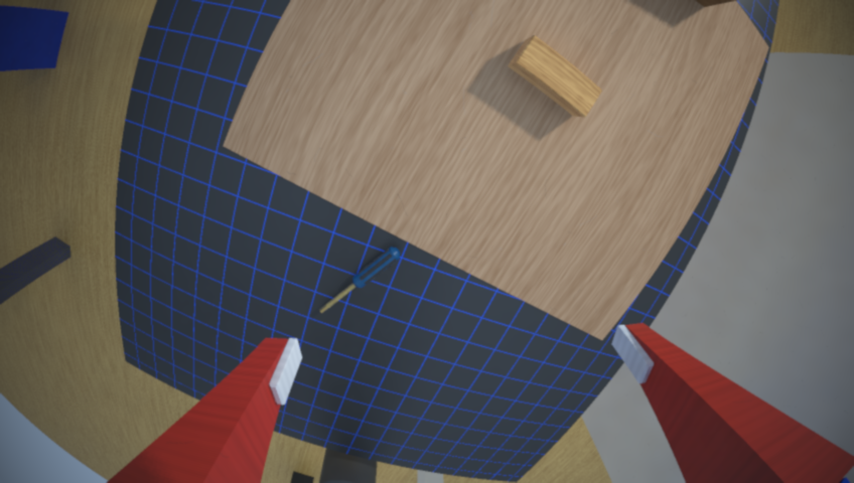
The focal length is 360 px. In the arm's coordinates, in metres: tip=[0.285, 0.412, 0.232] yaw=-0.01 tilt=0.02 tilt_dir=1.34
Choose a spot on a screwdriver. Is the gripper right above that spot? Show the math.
Screwdriver: pixel (368, 274)
Spot straight below the gripper: (426, 167)
Gap right in the image ≈ -0.053 m
Gap up in the image ≈ -0.092 m
Image right, in the arm's axes = (cos(yaw), sin(yaw)) = (cos(-0.01), sin(-0.01)) = (1.000, -0.010)
Image up, in the arm's axes = (-sin(yaw), cos(yaw)) = (0.010, 1.000)
Move = gap right · image right + gap up · image up = -0.053 · (1.000, -0.010) + (-0.092) · (0.010, 1.000) = (-0.054, -0.091) m
Goal = tip + move = (0.285, 0.412) + (-0.054, -0.091) = (0.231, 0.321) m
Distance to move = √((-0.054)² + (-0.091)²) = 0.106 m
Lined up (within 0.02 m)? 0.106 ≥ 0.02, so no
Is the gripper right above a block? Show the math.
Block: pixel (555, 76)
Spot straight below the gripper: (426, 167)
Gap right in the image ≈ 0.100 m
Gap up in the image ≈ 0.079 m
Image right, in the arm's axes = (cos(yaw), sin(yaw)) = (cos(-0.01), sin(-0.01)) = (1.000, -0.010)
Image up, in the arm's axes = (-sin(yaw), cos(yaw)) = (0.010, 1.000)
Move = gap right · image right + gap up · image up = 0.100 · (1.000, -0.010) + 0.079 · (0.010, 1.000) = (0.101, 0.078) m
Goal = tip + move = (0.285, 0.412) + (0.101, 0.078) = (0.386, 0.490) m
Distance to move = √(0.101² + 0.078²) = 0.128 m
Lined up (within 0.02 m)? 0.128 ≥ 0.02, so no
